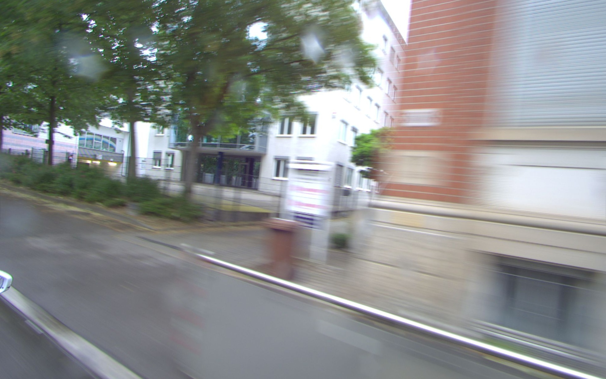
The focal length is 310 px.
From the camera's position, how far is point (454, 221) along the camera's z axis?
10.9 feet

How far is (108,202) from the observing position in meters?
8.98

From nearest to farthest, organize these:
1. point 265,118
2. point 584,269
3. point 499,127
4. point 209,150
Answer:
point 584,269 < point 499,127 < point 265,118 < point 209,150

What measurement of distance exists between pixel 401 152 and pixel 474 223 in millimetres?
1095

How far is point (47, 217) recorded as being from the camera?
8.05 m

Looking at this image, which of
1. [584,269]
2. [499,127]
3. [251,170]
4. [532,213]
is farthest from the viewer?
[251,170]

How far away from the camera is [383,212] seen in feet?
12.1

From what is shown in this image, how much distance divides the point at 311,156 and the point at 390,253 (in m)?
19.7

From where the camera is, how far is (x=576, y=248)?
9.50 feet

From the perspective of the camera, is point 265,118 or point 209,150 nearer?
point 265,118

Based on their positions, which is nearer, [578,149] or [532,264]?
[578,149]

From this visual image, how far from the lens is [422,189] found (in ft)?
11.7

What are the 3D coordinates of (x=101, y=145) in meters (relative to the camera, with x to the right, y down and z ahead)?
(-28.80, -7.15, 44.20)

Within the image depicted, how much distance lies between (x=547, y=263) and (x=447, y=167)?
1.29 meters

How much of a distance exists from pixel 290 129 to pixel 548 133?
24.9 meters

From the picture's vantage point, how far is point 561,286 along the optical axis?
10.1 ft

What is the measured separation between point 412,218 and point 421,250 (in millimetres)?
353

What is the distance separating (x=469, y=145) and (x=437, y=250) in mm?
1178

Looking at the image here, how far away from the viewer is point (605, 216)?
2.93 meters

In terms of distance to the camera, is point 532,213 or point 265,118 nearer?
point 532,213

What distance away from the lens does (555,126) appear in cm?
329

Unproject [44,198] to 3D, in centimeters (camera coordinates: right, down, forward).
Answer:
(-912, 2, 1093)

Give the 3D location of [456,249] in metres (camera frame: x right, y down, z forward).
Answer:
(1.61, 0.52, 3.30)
